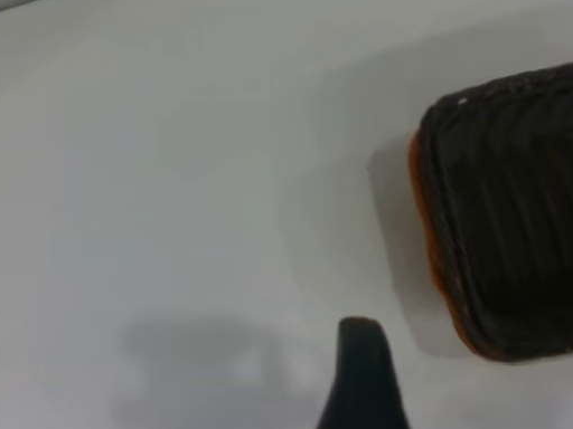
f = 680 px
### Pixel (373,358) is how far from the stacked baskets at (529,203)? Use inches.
I get 21 inches.

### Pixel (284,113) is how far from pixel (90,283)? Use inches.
I get 9 inches.

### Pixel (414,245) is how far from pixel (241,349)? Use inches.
I get 7 inches.

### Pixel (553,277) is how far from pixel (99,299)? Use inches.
I get 16 inches.

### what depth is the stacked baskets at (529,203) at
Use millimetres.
Maybe 607 millimetres.

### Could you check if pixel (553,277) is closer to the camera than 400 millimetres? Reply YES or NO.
NO

